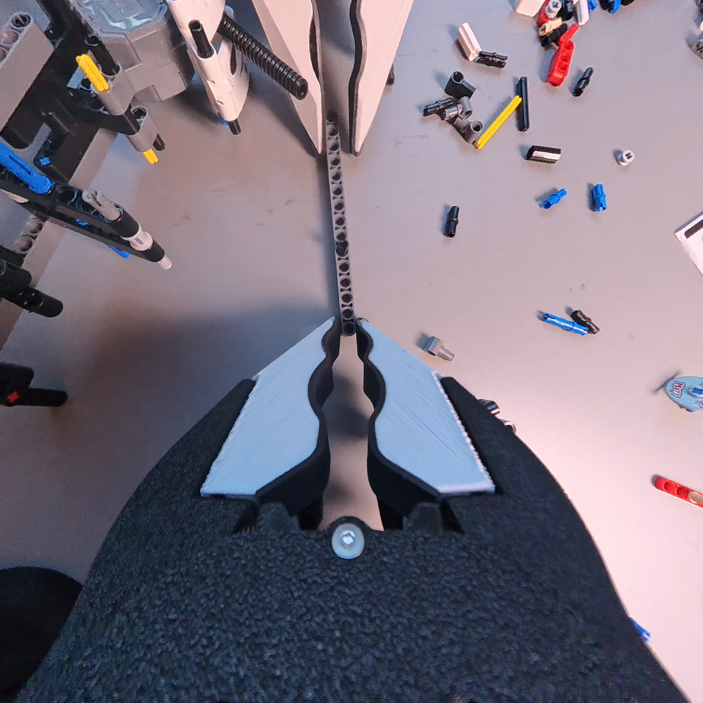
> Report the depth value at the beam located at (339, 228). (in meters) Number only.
0.154
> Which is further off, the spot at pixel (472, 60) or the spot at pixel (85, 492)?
spot at pixel (472, 60)
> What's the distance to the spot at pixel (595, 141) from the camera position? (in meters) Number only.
0.178
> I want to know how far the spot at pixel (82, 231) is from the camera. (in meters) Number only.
0.111
